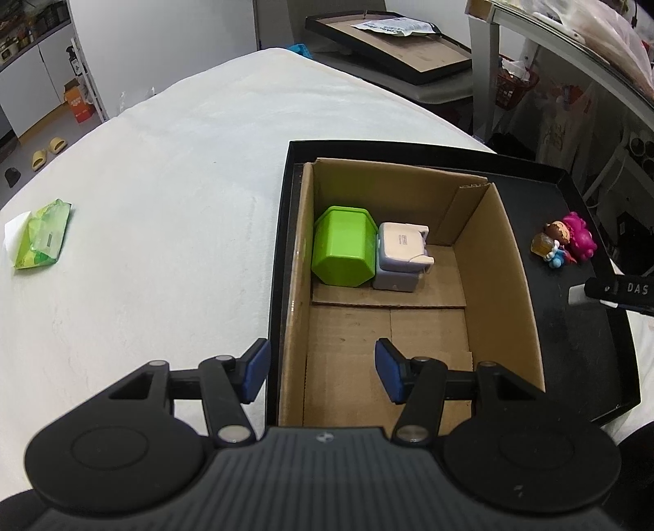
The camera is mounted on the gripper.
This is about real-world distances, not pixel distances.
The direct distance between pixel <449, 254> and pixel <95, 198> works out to 47 cm.
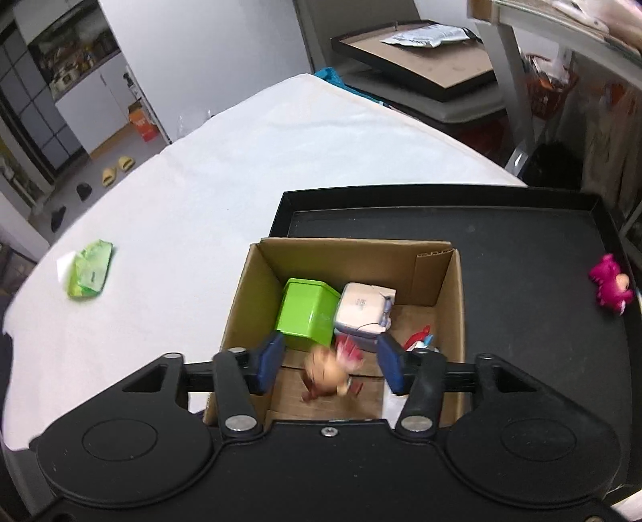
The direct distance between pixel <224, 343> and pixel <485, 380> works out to 16 cm.
